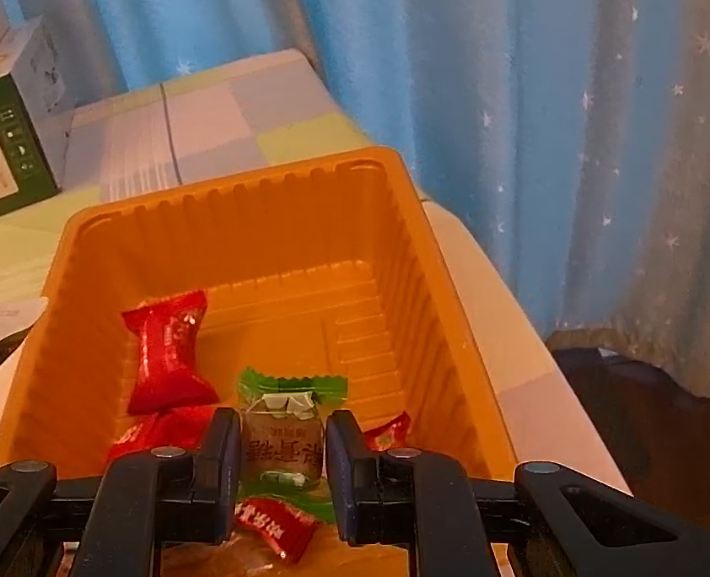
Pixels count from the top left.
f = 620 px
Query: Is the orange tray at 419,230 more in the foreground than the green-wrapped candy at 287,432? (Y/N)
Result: N
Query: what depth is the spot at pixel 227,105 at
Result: 24.9 inches
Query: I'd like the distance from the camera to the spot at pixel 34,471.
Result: 3.3 inches
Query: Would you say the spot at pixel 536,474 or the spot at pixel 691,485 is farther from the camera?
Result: the spot at pixel 691,485
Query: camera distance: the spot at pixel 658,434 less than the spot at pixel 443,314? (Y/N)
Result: N
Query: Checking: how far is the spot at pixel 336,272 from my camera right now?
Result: 16.0 inches
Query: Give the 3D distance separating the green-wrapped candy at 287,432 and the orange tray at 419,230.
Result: 7.9 inches
